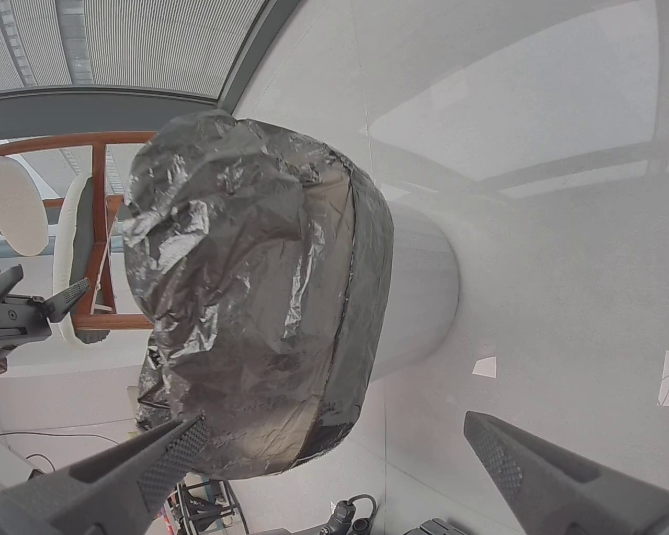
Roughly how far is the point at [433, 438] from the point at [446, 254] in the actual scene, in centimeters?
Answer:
Around 20.0 centimeters.
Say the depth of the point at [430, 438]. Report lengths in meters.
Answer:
Around 0.259 meters.
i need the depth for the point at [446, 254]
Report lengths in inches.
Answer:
Around 9.3 inches.
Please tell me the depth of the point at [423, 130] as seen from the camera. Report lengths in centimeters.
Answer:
Around 25.7 centimeters.
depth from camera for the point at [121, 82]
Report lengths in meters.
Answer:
Around 0.689 meters.
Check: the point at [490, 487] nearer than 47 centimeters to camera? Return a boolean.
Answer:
True
